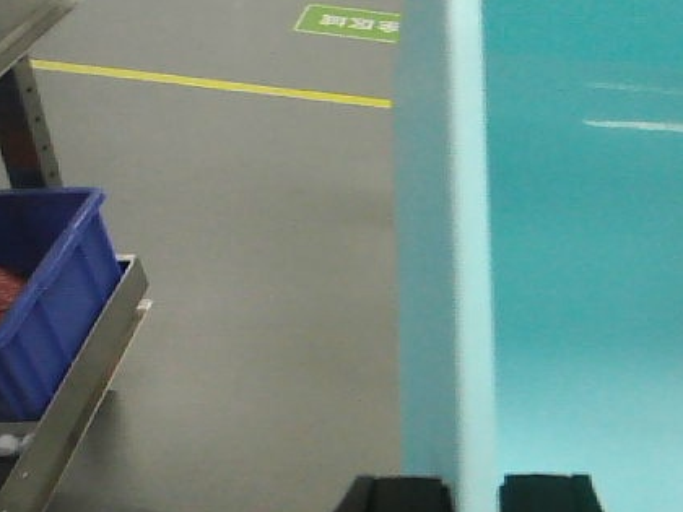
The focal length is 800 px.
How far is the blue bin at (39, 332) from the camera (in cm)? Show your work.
True size ≈ 37.1 cm
Endpoints: (39, 190), (39, 416)
Size in the image = 416 - 190 = 226 px
Depth = focal length * true size / size in the image = 800 * 37.1 / 226 = 131.3 cm
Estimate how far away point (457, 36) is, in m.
0.130
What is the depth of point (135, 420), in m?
1.510
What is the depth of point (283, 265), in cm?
191.5
